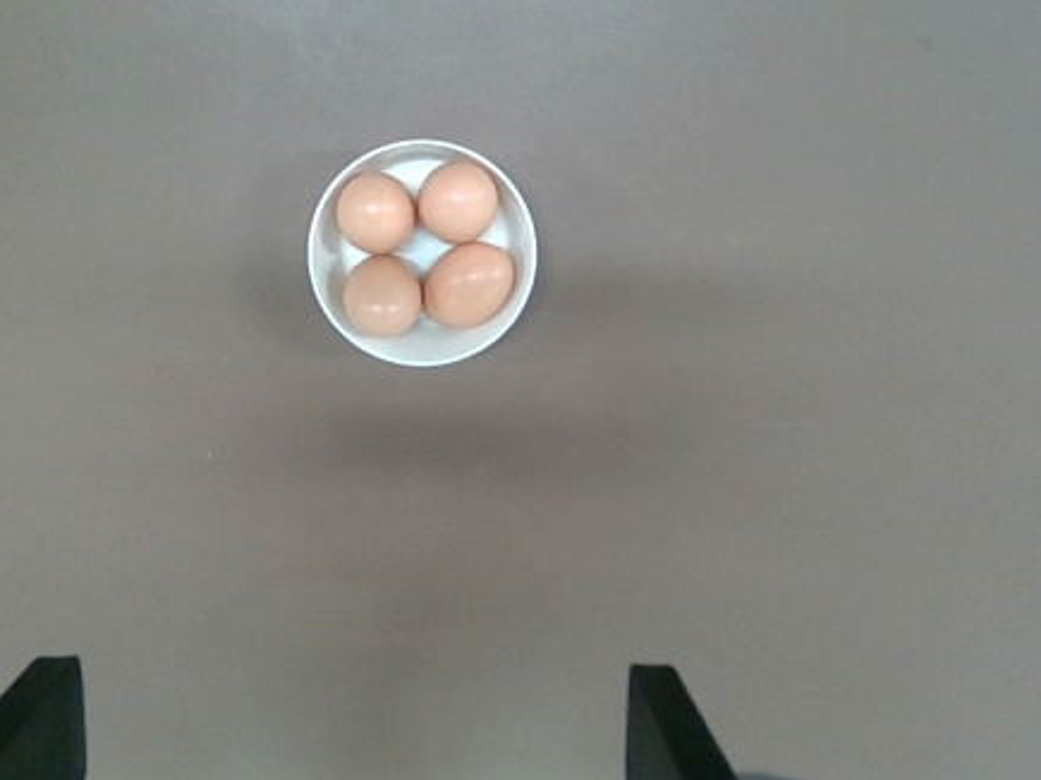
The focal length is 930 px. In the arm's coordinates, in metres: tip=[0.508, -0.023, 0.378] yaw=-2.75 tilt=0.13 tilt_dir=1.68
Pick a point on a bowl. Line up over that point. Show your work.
Bowl: at (431, 343)
Going straight down, the gripper lands at: (421, 306)
Gap right in the image ≈ 0.005 m
Gap up in the image ≈ -0.022 m
Image right, in the arm's axes = (cos(yaw), sin(yaw)) = (cos(-2.75), sin(-2.75)) = (-0.924, -0.382)
Image up, in the arm's axes = (-sin(yaw), cos(yaw)) = (0.382, -0.924)
Move = gap right · image right + gap up · image up = 0.005 · (-0.924, -0.382) + (-0.022) · (0.382, -0.924) = (-0.013, 0.018) m
New position = tip + move = (0.508, -0.023) + (-0.013, 0.018) = (0.495, -0.005) m
Length of the move = √((-0.013)² + 0.018²) = 0.022 m
Lined up already (within 0.02 m)? 0.022 ≥ 0.02, so no
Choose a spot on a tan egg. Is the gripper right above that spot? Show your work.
Tan egg: at (470, 283)
Going straight down, the gripper lands at: (421, 306)
Gap right in the image ≈ 0.026 m
Gap up in the image ≈ 0.012 m
Image right, in the arm's axes = (cos(yaw), sin(yaw)) = (cos(-2.75), sin(-2.75)) = (-0.924, -0.382)
Image up, in the arm's axes = (-sin(yaw), cos(yaw)) = (0.382, -0.924)
Move = gap right · image right + gap up · image up = 0.026 · (-0.924, -0.382) + 0.012 · (0.382, -0.924) = (-0.019, -0.021) m
New position = tip + move = (0.508, -0.023) + (-0.019, -0.021) = (0.489, -0.044) m
Length of the move = √((-0.019)² + (-0.021)²) = 0.028 m
Lined up (within 0.02 m)? 0.028 ≥ 0.02, so no
